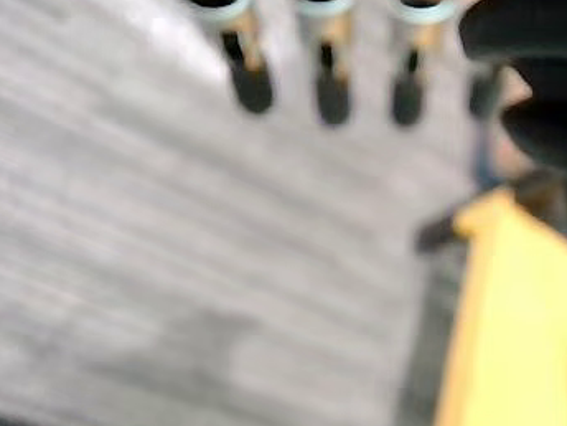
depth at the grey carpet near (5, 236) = 0.564 meters
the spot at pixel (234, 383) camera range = 0.599 meters
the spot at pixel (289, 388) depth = 0.620 meters
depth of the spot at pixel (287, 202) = 0.707 meters
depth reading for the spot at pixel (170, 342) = 0.588 meters
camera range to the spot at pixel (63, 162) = 0.609 meters
